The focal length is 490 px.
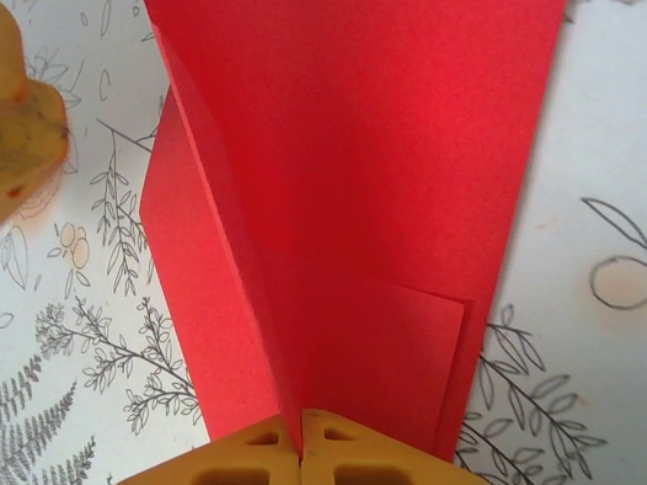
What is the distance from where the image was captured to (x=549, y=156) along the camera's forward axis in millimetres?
82

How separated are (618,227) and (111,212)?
0.128 metres

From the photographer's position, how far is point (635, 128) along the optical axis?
0.076 m

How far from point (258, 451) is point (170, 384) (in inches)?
2.13

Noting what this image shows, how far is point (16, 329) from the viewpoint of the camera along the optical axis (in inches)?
6.39

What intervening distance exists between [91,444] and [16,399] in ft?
0.148

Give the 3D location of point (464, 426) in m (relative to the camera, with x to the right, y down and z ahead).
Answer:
(0.024, 0.031, 0.082)

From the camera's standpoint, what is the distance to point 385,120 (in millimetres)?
97

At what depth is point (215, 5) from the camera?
0.400 ft

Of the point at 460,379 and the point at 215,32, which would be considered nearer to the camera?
the point at 460,379

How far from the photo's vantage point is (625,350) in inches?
2.84

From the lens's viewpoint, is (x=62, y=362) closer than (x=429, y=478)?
No

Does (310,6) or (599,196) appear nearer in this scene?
(599,196)

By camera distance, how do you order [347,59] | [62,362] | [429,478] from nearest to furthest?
[429,478], [347,59], [62,362]

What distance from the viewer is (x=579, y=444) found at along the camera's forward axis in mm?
73

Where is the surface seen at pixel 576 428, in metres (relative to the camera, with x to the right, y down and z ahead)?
(0.038, 0.028, 0.074)

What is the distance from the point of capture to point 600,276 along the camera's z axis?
0.075 metres

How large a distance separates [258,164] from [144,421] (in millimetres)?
73

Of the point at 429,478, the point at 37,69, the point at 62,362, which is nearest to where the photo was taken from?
the point at 429,478

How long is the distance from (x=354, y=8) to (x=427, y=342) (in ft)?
0.229

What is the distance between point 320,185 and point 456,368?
1.79 inches

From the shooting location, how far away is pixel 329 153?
0.103 m

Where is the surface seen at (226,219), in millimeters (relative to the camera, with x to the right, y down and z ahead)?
(-22, -5, 111)
